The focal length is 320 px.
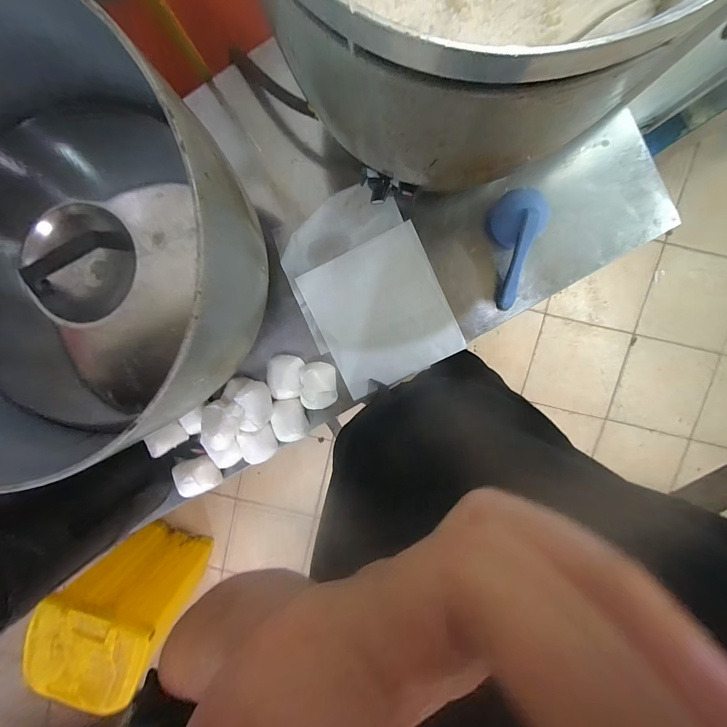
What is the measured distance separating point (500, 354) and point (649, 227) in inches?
35.27

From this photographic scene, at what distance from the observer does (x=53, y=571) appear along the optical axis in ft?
1.39

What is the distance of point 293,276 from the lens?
2.043ft

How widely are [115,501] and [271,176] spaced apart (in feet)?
3.22

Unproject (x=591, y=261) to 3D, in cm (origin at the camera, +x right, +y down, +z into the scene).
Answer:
(42.9, -19.1, 60.3)

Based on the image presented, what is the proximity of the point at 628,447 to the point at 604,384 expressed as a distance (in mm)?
308

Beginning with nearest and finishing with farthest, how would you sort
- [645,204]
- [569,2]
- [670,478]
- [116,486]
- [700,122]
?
1. [569,2]
2. [116,486]
3. [645,204]
4. [700,122]
5. [670,478]

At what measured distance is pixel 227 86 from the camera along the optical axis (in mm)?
841

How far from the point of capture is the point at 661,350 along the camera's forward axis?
4.710ft

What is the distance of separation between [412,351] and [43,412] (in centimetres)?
63.6

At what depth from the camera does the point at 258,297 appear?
483 millimetres

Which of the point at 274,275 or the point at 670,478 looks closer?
the point at 274,275

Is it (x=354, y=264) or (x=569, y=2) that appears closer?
(x=569, y=2)

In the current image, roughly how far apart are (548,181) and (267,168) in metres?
0.82

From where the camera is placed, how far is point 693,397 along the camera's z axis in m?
1.43

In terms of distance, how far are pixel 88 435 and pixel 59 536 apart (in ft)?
0.62

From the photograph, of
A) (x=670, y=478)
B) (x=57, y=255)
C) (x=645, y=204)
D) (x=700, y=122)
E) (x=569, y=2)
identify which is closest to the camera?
(x=569, y=2)

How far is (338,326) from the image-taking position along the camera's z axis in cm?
63.7

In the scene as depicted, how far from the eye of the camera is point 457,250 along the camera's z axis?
24.79 inches

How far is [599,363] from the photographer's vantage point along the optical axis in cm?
148.0

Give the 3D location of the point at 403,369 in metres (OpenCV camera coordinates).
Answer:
(0.081, 0.013, 0.645)

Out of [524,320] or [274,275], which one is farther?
[524,320]

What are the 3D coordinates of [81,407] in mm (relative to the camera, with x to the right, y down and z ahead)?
(-507, 79, 576)
